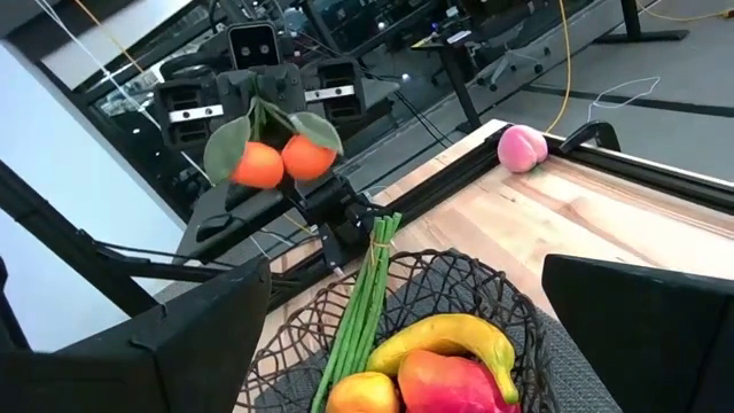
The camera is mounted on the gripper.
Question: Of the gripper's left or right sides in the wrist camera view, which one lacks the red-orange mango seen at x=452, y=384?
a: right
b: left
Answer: b

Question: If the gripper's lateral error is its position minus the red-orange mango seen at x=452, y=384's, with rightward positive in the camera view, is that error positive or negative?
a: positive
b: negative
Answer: b

